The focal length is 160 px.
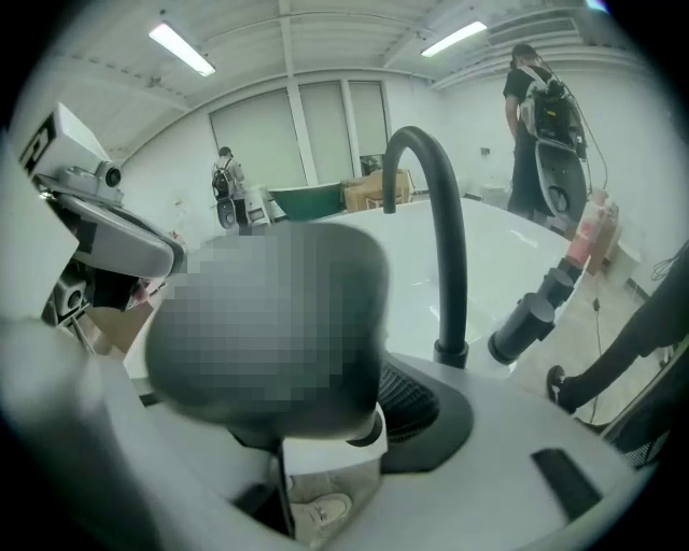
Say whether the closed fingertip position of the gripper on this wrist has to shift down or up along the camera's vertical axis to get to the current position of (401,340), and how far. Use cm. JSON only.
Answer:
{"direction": "down", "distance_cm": 28.6}

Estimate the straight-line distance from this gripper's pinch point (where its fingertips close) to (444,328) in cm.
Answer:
10.9

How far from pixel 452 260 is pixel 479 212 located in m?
0.91

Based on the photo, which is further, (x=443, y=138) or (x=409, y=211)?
(x=443, y=138)

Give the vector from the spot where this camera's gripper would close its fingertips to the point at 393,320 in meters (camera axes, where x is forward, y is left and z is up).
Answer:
(0.725, -0.288, -0.211)

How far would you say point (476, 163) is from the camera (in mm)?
2542

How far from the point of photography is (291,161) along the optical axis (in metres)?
3.01

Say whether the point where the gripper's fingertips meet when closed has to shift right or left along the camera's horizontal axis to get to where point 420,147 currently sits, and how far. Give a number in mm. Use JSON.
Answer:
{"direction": "right", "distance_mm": 79}

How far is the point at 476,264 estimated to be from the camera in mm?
721

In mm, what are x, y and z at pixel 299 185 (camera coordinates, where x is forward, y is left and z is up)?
(3332, 928, 1916)

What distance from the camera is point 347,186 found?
281.8 cm

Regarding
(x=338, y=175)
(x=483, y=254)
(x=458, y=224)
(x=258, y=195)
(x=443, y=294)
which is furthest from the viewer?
(x=338, y=175)

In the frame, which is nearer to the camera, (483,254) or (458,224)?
(458,224)

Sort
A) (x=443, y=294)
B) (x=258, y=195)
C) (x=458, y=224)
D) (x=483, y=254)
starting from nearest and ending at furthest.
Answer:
(x=458, y=224)
(x=443, y=294)
(x=483, y=254)
(x=258, y=195)

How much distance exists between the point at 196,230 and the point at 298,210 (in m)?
2.35

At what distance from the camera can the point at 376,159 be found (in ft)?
11.16

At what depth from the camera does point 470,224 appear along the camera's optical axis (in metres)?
0.74

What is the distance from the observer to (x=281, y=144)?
2763mm

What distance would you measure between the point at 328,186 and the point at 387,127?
211.7 cm

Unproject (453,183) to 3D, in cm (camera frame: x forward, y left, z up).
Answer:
(10.7, -9.1, 7.1)

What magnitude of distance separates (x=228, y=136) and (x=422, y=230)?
13.248ft

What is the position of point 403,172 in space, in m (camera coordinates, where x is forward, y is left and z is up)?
(1.848, -0.804, 1.281)

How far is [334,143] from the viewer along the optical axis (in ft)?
9.87

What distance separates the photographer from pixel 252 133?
2.47 meters

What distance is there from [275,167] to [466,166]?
4.34 m

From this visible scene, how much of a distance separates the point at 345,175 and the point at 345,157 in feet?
1.37
